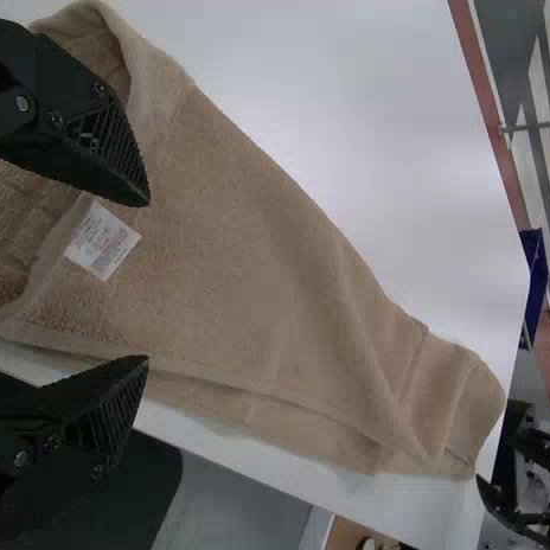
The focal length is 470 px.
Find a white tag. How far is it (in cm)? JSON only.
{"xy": [102, 241], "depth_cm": 22.9}
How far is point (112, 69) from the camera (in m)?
0.227
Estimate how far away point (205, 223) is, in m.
0.287
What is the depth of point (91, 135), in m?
0.136
